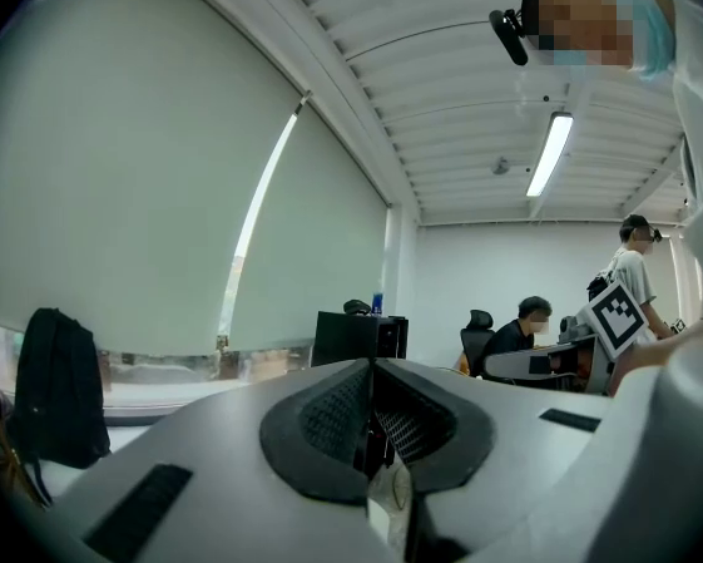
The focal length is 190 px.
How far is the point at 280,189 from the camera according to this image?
1.06 meters

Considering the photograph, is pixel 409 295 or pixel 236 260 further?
pixel 409 295

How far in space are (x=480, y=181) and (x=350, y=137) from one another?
77.03 inches

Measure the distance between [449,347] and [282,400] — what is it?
3.44 meters

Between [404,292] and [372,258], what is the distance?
82.2 cm

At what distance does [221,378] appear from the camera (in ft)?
3.73

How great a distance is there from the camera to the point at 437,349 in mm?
2952

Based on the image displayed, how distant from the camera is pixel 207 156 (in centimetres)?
66.8

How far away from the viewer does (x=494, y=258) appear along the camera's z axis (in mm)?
2732

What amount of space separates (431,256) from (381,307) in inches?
100.94

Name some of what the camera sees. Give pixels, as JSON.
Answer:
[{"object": "black backpack", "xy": [55, 389]}]

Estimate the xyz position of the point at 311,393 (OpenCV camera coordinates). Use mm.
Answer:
(-16, 45, 70)

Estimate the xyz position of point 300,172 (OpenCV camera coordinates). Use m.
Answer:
(-0.372, -0.755, 1.179)

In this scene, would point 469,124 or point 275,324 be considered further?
point 469,124

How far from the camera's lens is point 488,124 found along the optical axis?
1243 millimetres

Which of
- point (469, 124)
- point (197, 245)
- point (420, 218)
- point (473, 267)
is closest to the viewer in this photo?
point (197, 245)

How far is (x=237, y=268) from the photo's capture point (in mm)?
889

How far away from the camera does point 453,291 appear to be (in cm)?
300.5
